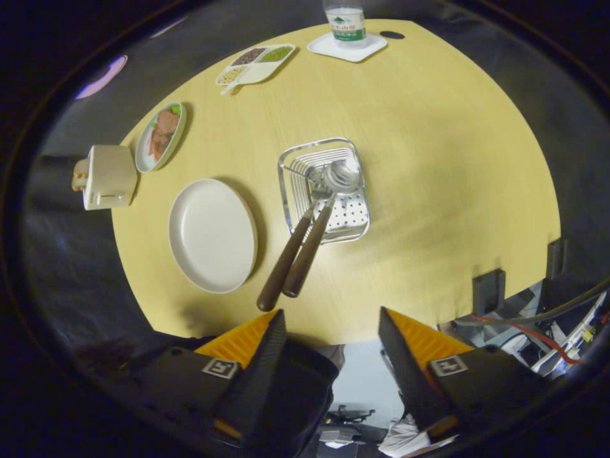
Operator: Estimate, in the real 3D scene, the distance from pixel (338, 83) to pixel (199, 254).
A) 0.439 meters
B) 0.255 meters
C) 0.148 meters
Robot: A
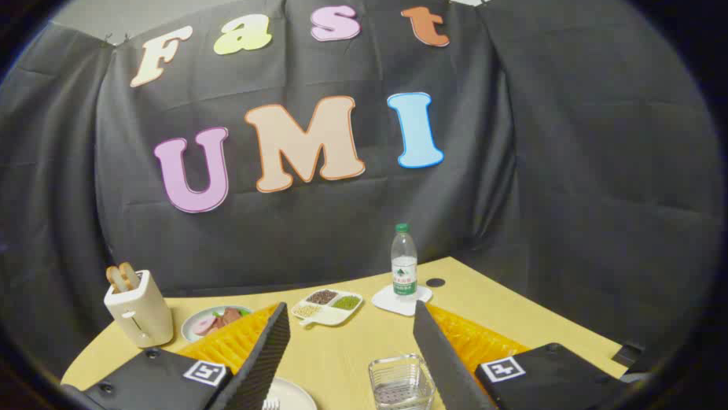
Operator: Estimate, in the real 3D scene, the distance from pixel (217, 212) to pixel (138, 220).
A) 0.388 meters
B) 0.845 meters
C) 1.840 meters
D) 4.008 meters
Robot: A
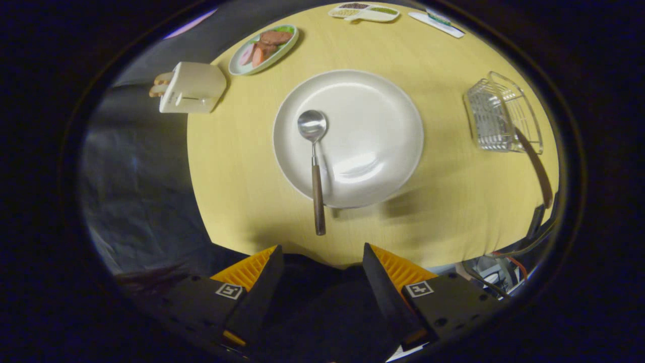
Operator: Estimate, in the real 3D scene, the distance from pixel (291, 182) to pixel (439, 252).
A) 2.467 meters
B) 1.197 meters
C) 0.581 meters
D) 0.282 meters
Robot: D
